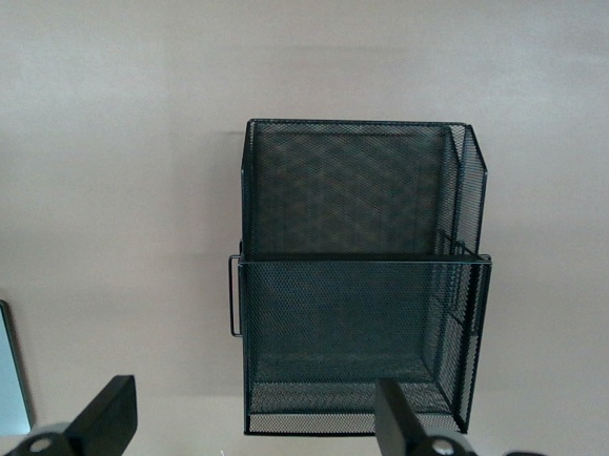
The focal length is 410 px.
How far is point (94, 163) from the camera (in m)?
0.515
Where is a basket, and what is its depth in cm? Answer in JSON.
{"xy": [362, 275], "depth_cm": 55.1}
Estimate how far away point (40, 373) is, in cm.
58.7
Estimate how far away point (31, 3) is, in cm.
46.9
